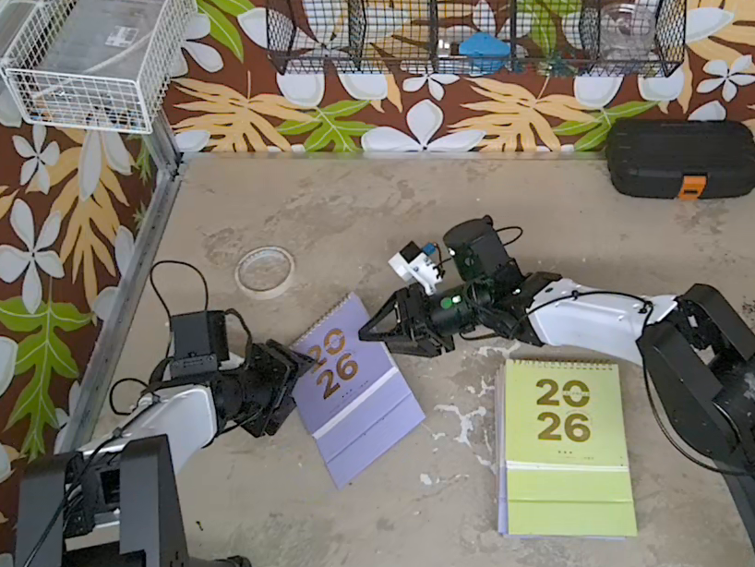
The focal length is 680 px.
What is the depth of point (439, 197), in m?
1.178
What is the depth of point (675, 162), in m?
1.150
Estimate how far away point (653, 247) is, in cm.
111.2
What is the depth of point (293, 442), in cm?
91.5
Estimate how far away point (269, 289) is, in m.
1.049
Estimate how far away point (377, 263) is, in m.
1.088
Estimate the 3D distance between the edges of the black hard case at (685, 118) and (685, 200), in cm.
16.8
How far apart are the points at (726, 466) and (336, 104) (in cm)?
86.1
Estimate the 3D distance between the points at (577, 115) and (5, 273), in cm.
89.6
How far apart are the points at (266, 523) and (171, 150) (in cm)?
71.1
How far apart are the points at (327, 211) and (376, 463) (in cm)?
45.8
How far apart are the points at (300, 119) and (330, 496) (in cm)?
65.5
